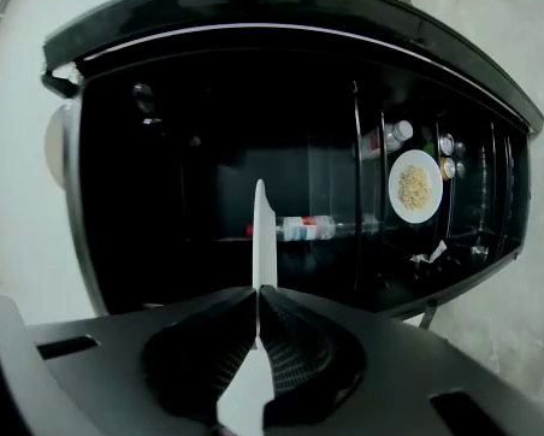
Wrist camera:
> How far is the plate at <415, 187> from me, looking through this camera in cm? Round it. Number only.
32
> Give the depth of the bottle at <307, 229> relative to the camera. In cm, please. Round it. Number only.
44
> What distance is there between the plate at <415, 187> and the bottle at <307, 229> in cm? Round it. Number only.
26
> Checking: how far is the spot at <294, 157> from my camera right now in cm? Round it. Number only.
45
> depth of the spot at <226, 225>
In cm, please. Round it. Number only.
47
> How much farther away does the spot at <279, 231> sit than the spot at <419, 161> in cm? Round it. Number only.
15
